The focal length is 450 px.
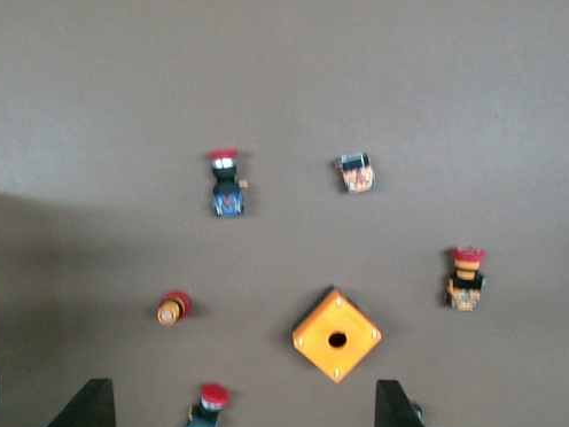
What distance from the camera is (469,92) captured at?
1.788ft

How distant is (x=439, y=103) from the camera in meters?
0.546

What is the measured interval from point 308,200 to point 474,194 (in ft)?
0.680

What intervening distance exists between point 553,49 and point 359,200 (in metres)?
0.291

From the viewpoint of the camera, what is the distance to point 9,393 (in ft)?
1.872

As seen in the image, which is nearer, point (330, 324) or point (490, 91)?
point (330, 324)

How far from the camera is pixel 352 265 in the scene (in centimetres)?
56.1

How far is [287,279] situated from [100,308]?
243 mm

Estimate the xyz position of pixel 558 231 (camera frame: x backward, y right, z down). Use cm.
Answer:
(-56.0, 34.7, 2.3)

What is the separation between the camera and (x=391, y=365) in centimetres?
57.2

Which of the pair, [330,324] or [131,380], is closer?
[330,324]

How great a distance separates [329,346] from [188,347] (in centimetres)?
18.9

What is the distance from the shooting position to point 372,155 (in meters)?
0.550

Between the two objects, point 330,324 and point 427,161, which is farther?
point 427,161

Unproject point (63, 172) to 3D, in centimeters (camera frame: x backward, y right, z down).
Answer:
(-54.8, -27.2, -5.0)

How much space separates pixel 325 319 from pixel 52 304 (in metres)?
0.350

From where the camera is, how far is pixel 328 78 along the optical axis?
542 mm

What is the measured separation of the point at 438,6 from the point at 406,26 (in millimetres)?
44

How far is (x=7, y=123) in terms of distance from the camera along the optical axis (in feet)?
1.780

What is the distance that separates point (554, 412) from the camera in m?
0.579

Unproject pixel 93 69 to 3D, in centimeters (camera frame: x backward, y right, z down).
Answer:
(-53.8, -22.8, -17.1)
